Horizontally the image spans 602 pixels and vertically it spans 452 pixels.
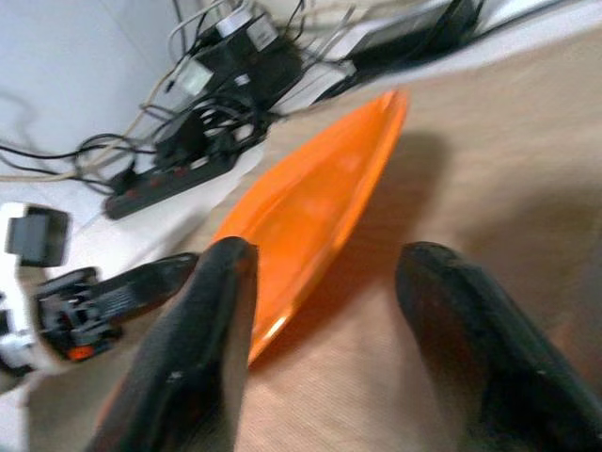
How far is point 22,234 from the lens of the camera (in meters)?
0.25

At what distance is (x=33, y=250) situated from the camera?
0.25 metres

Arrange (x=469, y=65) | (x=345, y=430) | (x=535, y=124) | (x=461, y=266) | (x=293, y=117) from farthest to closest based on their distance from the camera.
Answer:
1. (x=293, y=117)
2. (x=469, y=65)
3. (x=535, y=124)
4. (x=345, y=430)
5. (x=461, y=266)

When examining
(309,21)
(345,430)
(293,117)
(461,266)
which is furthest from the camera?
(309,21)

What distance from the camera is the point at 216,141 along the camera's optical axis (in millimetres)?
502

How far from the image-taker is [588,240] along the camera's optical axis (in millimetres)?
164

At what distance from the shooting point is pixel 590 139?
0.20 m

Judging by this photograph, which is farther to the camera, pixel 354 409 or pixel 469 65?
pixel 469 65

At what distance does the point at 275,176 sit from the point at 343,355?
0.18 m

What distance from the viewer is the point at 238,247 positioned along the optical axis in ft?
0.28

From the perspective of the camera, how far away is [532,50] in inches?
11.89

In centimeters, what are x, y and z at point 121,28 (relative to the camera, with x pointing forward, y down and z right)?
(65.1, -33.2, -30.7)

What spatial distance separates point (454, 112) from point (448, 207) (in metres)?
0.12

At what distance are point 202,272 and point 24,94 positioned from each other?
2.264 feet

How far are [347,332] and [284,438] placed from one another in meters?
0.05

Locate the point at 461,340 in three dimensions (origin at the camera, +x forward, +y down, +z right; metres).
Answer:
(0.067, 0.021, 0.029)

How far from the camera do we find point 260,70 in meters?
0.57

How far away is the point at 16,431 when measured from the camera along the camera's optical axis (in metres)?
0.29

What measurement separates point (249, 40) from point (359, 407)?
21.05 inches

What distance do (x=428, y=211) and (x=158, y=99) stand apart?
61.7cm

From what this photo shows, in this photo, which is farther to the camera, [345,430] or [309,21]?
[309,21]

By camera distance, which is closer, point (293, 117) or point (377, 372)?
point (377, 372)

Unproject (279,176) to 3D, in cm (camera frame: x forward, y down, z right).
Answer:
(31.4, -3.6, -1.6)
